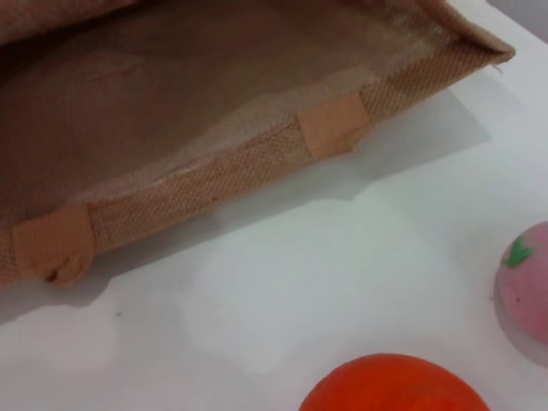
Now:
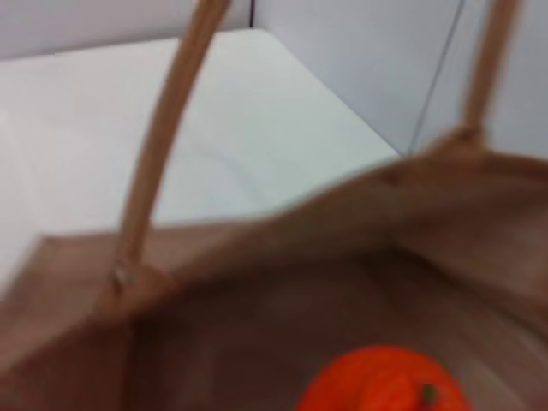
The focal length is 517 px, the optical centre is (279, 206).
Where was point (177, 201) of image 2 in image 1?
out of view
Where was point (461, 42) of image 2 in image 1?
out of view
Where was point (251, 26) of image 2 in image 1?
out of view
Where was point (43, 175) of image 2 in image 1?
out of view
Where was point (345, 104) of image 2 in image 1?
out of view
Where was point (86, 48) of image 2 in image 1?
out of view
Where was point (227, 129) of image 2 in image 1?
out of view
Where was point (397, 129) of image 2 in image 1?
out of view
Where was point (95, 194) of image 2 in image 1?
out of view
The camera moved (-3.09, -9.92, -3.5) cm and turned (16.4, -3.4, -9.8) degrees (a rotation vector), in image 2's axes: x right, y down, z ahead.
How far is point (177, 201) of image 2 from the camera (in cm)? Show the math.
In image 1: out of view, so can't triangulate
Estimated depth ≈ 49.0 cm
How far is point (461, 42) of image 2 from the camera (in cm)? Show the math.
In image 1: out of view, so can't triangulate
Estimated depth ≈ 46.8 cm
